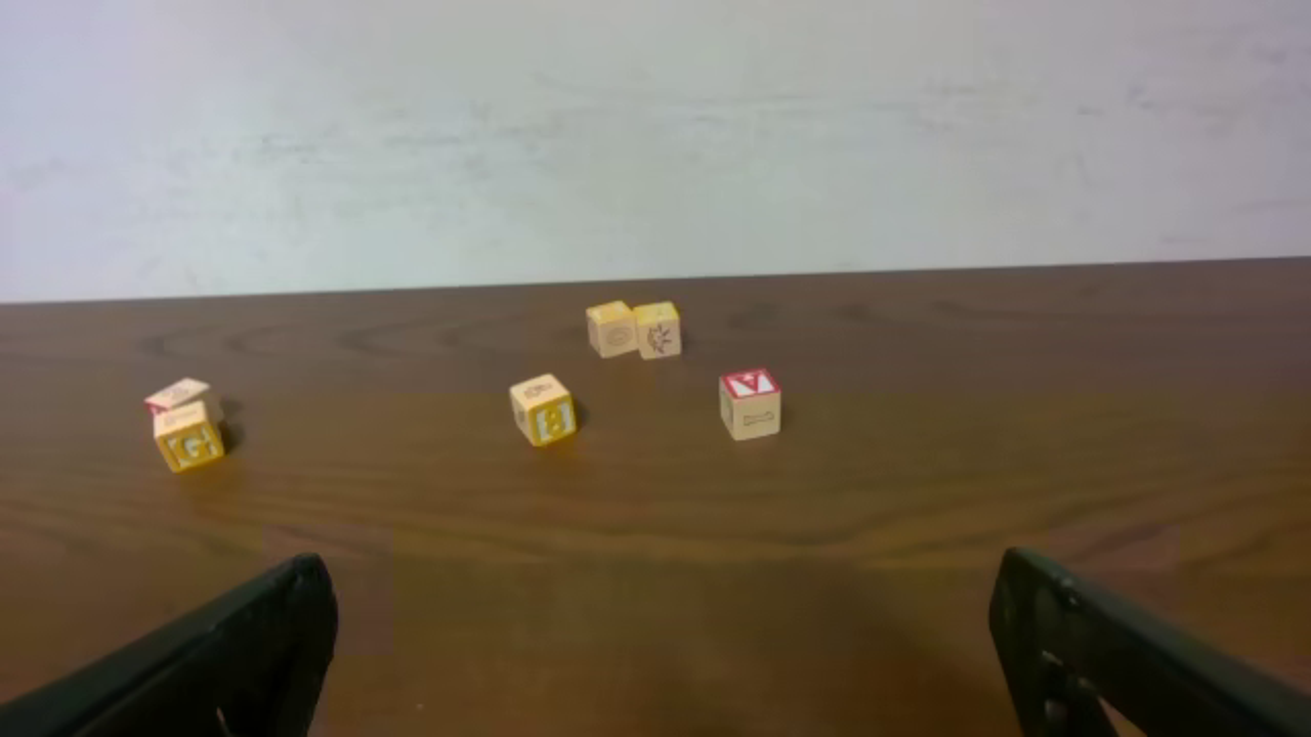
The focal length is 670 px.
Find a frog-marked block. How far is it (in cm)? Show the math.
Pixel: (539, 398)
Endpoints: (533, 379), (554, 441)
Span in pixels = sqrt((554 - 533)**2 + (441 - 379)**2) = 65 px
True span ~ 4.0 cm
Depth = focal length * true span / span in pixels = 670 * 4.0 / 65 = 41.2 cm
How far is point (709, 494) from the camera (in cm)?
35.9
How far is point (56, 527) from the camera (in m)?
0.38
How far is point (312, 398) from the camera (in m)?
0.48
